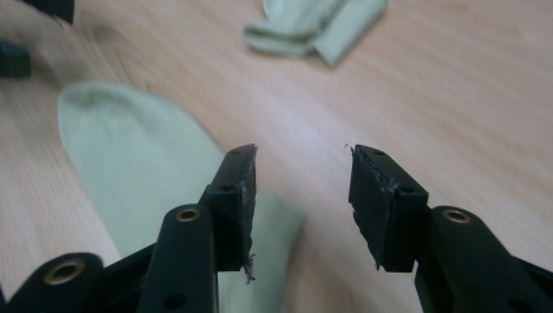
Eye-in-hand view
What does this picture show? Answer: It shows a black two-fingered gripper above a light wooden-looking surface with pale green fabric items lying on it.
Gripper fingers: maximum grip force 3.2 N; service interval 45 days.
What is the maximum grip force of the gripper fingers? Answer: The maximum grip force of the gripper fingers is 3.2 N.
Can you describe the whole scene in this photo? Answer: Two black gripper fingers with brass-coloured fittings reach in from the bottom over a light wood-grain surface. A pale green piece of fabric lies partly behind the left finger, and another folded piece of similar fabric sits near the top. Part of a dark object shows at the upper left.
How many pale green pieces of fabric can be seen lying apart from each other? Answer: There are two separate pieces of pale green fabric.
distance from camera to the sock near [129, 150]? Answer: 17.7 cm
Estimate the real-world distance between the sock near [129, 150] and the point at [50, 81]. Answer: 10.0 cm
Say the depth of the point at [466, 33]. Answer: 21.2 cm
